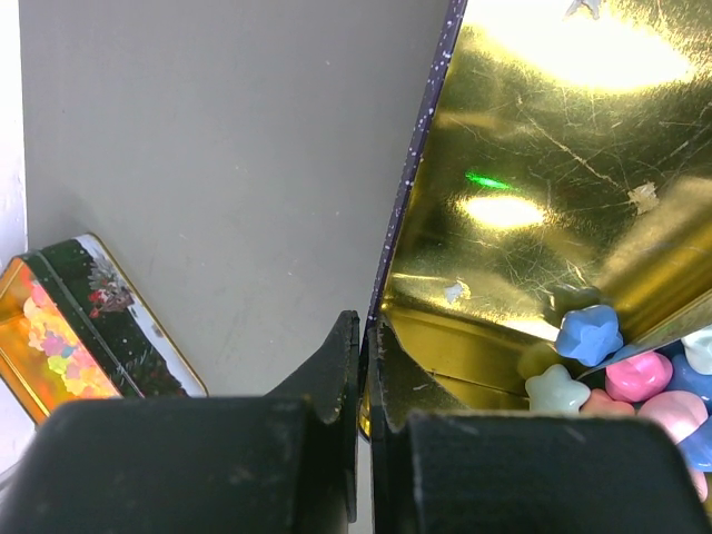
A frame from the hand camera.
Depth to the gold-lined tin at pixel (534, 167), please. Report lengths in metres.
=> ~0.186m
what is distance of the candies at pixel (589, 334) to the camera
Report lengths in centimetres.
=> ~19.1cm
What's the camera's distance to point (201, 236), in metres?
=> ~0.294m
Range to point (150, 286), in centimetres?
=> ~33.9cm
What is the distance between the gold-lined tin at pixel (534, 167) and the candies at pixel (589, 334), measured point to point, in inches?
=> ~3.1in
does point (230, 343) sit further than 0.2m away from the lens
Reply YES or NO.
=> YES
